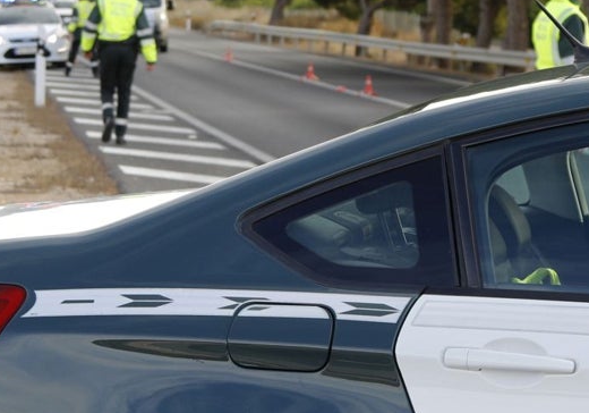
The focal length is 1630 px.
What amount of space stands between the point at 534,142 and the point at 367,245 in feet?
1.22

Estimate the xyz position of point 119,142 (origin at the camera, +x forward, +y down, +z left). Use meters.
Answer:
(18.13, -0.70, 1.92)

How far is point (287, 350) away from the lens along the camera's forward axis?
2.99 m

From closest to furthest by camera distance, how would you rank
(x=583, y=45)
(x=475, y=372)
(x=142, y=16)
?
1. (x=475, y=372)
2. (x=583, y=45)
3. (x=142, y=16)

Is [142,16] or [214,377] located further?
[142,16]

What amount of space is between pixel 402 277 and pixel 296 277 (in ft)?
0.67

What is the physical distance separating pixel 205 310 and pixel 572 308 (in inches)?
27.1

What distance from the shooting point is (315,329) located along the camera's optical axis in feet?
9.85

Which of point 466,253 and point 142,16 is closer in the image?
point 466,253

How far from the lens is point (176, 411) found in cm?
300

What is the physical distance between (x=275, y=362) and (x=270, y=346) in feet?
0.11

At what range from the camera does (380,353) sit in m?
2.94

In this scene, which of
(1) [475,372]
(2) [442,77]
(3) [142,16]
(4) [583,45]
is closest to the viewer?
(1) [475,372]

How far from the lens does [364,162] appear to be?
3118 mm

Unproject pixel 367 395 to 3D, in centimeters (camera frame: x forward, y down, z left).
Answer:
(291, 34, -13)

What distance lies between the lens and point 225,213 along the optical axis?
3.20 m

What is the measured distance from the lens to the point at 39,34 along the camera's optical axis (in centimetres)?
3191

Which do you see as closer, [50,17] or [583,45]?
[583,45]

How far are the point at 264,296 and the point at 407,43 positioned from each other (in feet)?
126

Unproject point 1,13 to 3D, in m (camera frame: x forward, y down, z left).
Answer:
(38.90, -4.49, 6.82)

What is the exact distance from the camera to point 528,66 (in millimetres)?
31033

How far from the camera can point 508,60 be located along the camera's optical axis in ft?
109

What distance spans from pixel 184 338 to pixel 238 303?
0.12 metres
